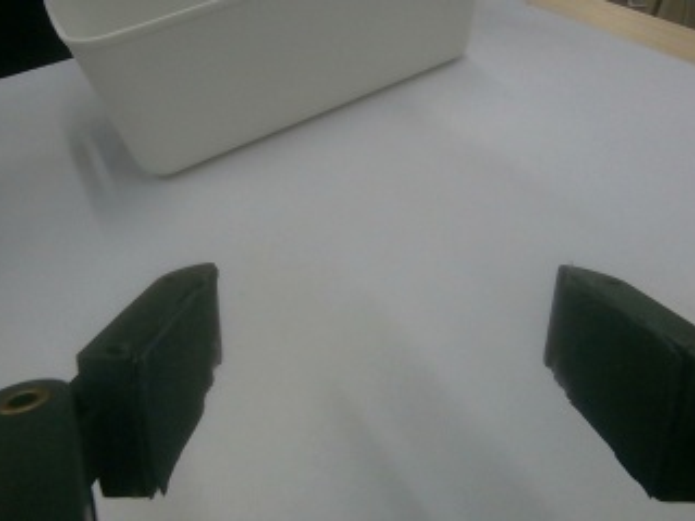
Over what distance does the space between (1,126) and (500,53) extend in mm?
389

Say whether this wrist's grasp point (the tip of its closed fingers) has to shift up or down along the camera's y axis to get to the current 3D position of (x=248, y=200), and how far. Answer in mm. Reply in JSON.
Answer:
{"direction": "up", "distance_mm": 42}

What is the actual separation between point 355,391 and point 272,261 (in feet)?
0.281

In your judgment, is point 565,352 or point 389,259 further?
point 389,259

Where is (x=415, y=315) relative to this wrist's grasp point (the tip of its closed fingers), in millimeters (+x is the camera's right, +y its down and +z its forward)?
(24, 19, 107)

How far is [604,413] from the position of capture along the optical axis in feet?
0.275

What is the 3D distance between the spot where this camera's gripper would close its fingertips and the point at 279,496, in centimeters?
10.6

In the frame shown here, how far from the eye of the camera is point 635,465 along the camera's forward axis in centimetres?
7.7

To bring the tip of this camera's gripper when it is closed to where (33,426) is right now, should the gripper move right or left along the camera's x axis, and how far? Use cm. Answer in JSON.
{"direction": "left", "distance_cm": 4.5}

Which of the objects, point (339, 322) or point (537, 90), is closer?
point (339, 322)

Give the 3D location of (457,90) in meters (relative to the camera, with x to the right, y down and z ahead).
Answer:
(0.078, -0.122, 0.337)

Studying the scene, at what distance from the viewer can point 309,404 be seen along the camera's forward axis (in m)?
0.195

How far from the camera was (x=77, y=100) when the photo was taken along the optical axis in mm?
373

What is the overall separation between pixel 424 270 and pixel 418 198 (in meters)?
0.052

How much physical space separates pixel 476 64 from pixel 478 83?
0.092 feet

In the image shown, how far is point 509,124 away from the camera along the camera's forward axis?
307mm

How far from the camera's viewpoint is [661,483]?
0.072 metres

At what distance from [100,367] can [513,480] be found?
0.155 m

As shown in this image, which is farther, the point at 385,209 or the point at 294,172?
the point at 294,172

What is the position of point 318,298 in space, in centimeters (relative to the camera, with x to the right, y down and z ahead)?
(-1.4, 1.8, 23.0)

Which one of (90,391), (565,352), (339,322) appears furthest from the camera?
(339,322)

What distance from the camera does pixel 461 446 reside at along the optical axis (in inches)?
7.08

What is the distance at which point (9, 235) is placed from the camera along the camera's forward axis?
10.93 inches

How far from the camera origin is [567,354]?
0.308ft

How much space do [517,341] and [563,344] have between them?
11.6cm

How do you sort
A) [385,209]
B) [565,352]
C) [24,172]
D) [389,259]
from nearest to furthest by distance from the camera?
[565,352]
[389,259]
[385,209]
[24,172]

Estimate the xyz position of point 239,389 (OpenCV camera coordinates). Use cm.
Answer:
(-4.6, 5.6, 20.2)
